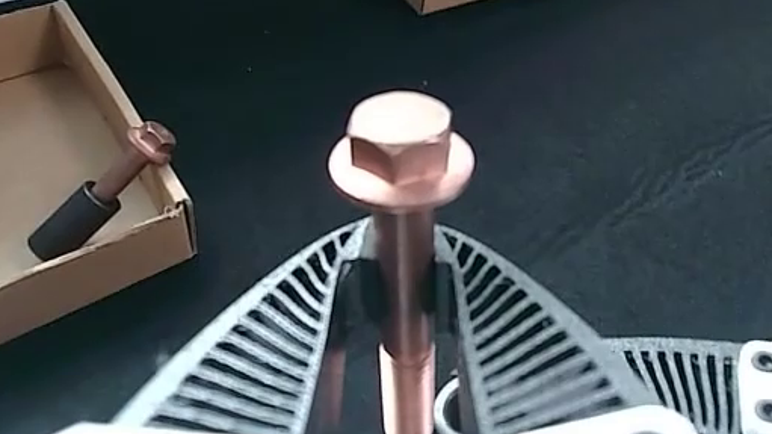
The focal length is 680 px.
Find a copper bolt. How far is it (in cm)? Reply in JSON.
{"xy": [148, 147], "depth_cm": 27.5}
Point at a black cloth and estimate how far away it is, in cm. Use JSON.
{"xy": [706, 121], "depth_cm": 42.8}
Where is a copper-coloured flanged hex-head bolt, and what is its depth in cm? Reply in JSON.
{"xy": [401, 162], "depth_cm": 9.6}
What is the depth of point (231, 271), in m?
0.300
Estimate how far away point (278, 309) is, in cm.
9.7
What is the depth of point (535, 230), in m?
0.345
